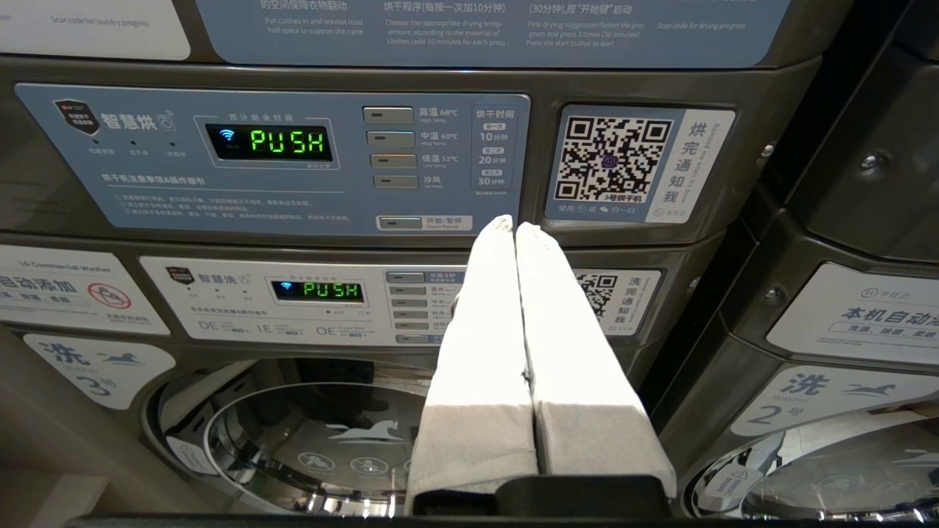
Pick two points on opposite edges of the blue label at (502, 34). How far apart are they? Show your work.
Actual size ≈ 27.8 cm
Edges: (209, 34), (775, 34)
Size in pixels = 775 - 209 = 566 px
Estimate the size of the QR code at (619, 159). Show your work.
Actual size ≈ 6.1 cm
Edges: (561, 156), (660, 162)
Size in pixels = √((660 - 561)² + (162 - 156)²) = 99 px
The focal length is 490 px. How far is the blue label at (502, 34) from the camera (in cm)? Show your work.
Distance = focal length · actual size / size in pixels = 490 · 27.8 / 566 = 24.1 cm
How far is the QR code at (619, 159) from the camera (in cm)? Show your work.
Distance = focal length · actual size / size in pixels = 490 · 6.1 / 99 = 30.2 cm
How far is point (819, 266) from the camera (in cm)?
37.0
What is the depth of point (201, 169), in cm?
29.2
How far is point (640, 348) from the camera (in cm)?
44.9
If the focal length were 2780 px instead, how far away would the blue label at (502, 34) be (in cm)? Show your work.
Distance = focal length · actual size / size in pixels = 2780 · 27.8 / 566 = 136.5 cm
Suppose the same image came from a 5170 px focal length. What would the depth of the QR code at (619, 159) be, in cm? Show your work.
Distance = focal length · actual size / size in pixels = 5170 · 6.1 / 99 = 318.6 cm
